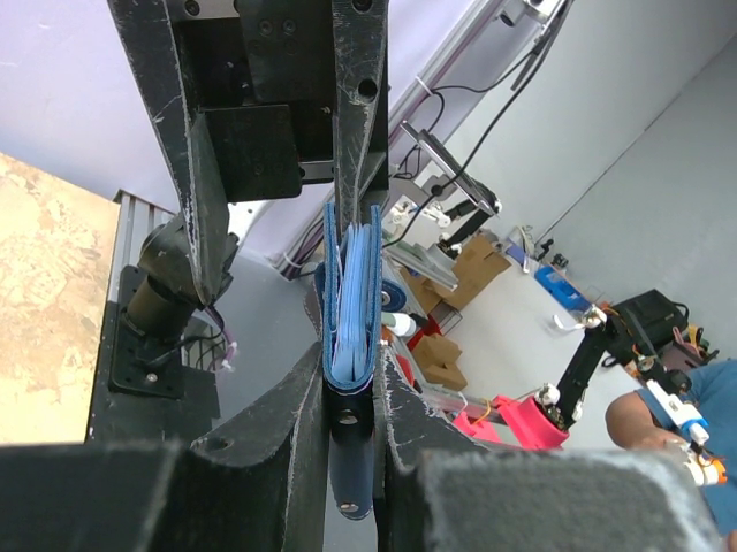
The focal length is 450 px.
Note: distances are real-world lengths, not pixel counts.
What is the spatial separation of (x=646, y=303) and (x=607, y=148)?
1080 millimetres

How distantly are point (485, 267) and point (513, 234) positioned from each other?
0.34 meters

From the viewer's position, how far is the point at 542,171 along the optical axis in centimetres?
286.4

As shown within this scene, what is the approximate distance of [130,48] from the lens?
17.0 cm

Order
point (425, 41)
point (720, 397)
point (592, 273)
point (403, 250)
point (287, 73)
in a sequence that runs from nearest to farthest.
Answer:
1. point (287, 73)
2. point (425, 41)
3. point (720, 397)
4. point (403, 250)
5. point (592, 273)

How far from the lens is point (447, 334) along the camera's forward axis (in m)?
3.15

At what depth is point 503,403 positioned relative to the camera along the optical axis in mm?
947

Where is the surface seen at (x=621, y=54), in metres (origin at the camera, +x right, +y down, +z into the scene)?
(1.387, -1.274, 2.508)

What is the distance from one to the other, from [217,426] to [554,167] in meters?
2.88

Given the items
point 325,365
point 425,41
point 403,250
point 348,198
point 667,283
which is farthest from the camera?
point 667,283

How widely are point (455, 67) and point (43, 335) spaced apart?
26.66 inches

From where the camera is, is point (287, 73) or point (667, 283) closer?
point (287, 73)

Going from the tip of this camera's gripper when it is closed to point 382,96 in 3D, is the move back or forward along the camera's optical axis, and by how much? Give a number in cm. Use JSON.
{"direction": "forward", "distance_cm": 5.1}

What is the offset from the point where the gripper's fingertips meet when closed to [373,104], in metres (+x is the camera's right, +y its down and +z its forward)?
(0.007, -0.096, 0.034)

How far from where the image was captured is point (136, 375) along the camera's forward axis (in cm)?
44.1

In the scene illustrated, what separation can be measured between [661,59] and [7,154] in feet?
10.44

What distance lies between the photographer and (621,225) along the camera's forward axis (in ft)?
9.20

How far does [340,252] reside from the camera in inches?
5.69

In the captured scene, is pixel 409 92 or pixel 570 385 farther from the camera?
pixel 570 385

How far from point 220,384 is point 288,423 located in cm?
47.0

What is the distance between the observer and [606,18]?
235.2 cm

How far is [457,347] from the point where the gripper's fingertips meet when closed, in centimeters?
291.5

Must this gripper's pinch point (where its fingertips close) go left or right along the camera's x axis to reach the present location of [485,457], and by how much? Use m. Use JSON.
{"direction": "right", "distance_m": 0.016}

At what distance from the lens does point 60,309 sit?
17.88 inches

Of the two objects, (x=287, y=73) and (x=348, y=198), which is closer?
(x=348, y=198)

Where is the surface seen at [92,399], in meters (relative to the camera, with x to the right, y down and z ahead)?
(-0.257, 0.109, 0.402)

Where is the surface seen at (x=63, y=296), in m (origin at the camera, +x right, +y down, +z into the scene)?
(-0.331, 0.017, 0.471)
